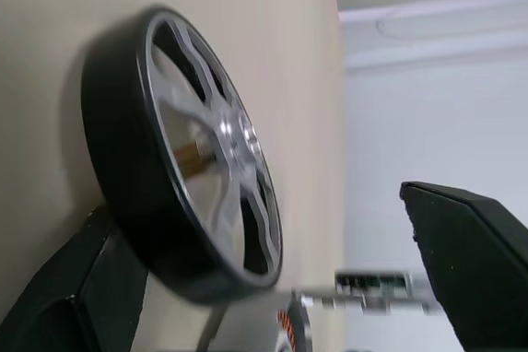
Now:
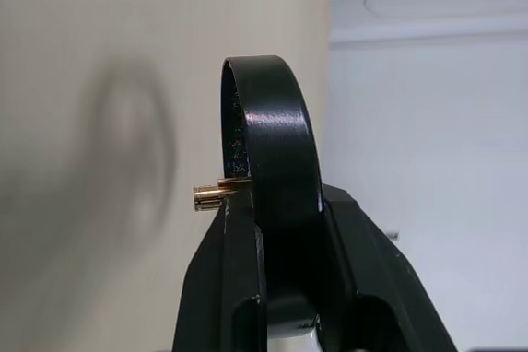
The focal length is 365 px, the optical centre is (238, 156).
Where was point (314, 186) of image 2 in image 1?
on the gripper
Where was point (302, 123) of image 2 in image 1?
moved
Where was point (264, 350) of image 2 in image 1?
on the gripper
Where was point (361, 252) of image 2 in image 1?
on the gripper
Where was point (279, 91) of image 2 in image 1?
on the gripper
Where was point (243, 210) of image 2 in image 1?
on the gripper
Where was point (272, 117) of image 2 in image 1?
moved
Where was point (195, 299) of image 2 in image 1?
on the gripper
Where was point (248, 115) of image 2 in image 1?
moved
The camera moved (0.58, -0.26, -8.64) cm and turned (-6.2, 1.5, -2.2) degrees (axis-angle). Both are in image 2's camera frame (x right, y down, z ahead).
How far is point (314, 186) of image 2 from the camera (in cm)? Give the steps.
Same point in image 1: it moves with the camera, so can't triangulate
Depth ≈ 7.8 cm
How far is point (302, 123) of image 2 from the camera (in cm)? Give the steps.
Same point in image 1: it moved, so can't triangulate
Depth ≈ 8.2 cm
